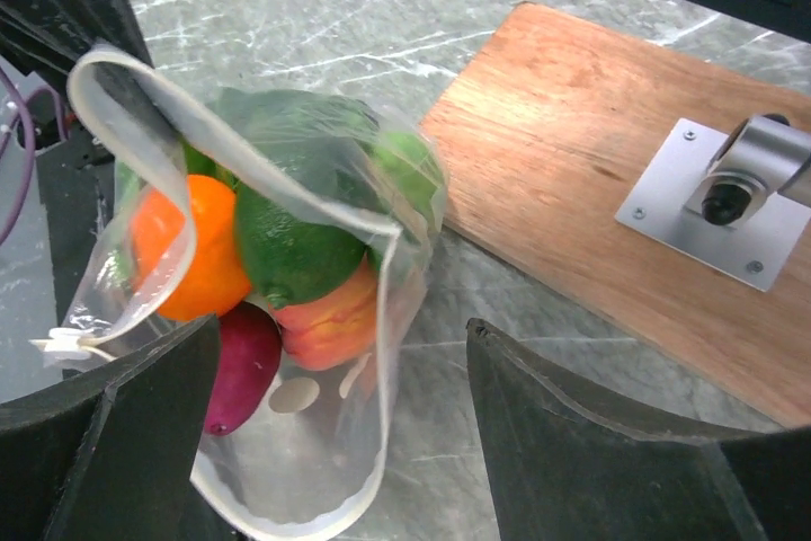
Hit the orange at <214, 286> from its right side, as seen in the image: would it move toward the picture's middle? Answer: no
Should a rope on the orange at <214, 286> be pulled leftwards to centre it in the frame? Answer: no
